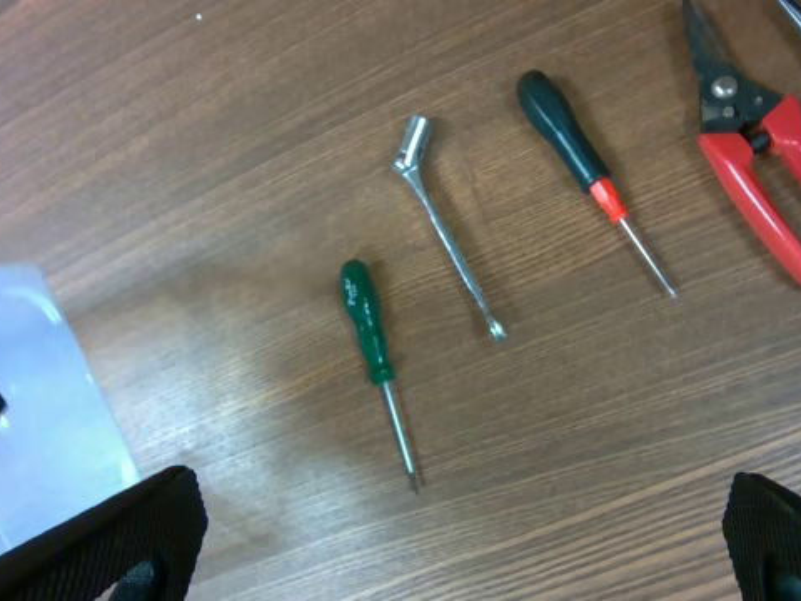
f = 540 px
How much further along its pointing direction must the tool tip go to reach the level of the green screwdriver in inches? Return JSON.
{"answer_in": 8.2}
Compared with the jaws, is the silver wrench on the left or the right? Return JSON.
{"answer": "left"}
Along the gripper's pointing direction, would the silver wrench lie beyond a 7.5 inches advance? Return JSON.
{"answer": true}
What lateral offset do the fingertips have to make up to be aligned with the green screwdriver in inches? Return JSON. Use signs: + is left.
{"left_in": 2.4}
